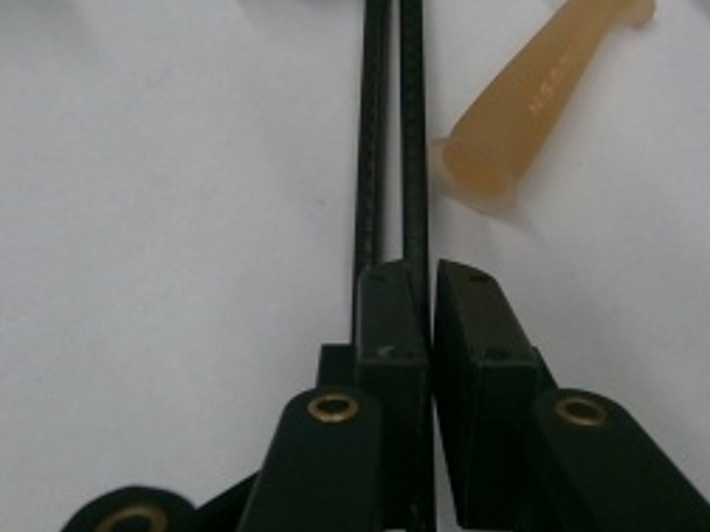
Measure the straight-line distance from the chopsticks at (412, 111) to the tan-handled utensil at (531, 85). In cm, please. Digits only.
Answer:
2.7
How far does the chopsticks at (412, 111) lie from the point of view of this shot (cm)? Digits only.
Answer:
14.3
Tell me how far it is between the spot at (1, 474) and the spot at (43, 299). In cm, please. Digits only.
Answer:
3.4
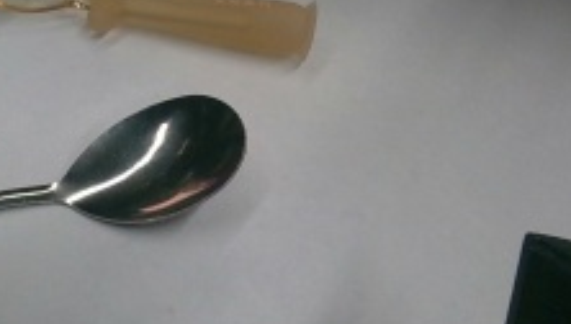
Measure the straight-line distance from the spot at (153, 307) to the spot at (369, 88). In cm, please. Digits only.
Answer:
12.0
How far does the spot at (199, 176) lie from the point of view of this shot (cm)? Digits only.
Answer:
14.9
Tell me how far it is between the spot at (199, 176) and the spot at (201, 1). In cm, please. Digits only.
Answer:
7.8
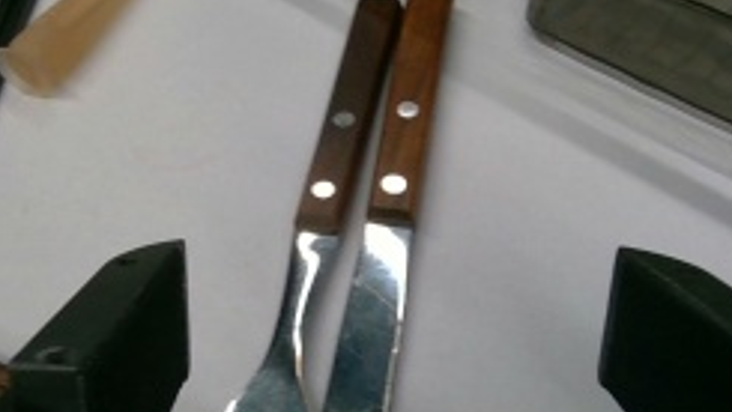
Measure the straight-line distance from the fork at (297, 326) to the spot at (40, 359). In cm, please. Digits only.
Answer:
9.7
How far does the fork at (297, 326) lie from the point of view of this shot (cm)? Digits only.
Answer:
15.8
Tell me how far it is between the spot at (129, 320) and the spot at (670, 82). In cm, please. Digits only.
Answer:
17.3
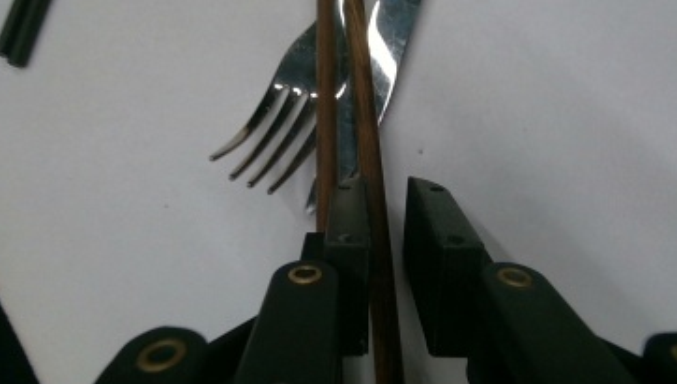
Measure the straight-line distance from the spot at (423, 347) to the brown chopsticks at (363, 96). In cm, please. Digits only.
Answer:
7.3
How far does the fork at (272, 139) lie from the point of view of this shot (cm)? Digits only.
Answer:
12.5
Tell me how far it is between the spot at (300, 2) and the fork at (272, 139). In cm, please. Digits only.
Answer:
5.2
